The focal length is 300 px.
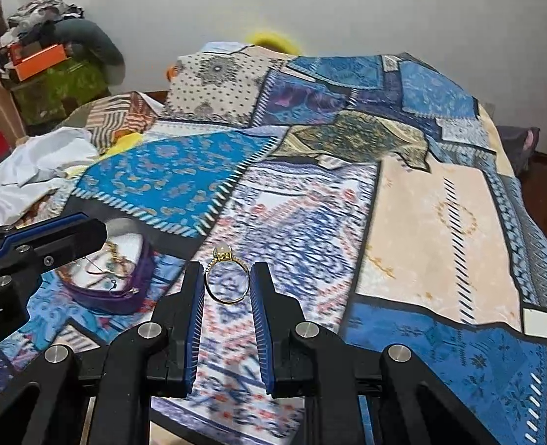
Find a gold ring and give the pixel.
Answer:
(226, 275)

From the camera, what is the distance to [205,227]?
1.063 feet

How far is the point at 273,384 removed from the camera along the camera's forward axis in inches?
2.71

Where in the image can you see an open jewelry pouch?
[121, 271]

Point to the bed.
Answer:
(452, 216)

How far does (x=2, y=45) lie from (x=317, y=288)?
6.827 ft

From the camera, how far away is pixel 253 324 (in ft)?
0.66

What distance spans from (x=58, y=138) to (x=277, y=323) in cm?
105.0

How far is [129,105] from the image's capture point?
0.95 m

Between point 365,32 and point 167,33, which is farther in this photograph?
point 167,33

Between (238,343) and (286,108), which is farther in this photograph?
(286,108)

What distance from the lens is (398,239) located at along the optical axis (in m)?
0.26

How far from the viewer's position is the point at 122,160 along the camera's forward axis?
384mm

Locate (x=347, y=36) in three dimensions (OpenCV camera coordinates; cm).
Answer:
(38.9, -86.3, 122.4)

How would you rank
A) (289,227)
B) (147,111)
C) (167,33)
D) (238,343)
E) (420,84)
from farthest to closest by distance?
(167,33) → (147,111) → (420,84) → (289,227) → (238,343)

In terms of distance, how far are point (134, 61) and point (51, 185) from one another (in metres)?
1.21

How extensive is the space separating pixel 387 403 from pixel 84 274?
0.28 meters

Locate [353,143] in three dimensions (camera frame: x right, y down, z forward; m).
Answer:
(0.128, -0.119, 0.454)

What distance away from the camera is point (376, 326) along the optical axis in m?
0.19

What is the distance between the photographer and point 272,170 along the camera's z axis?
374 millimetres
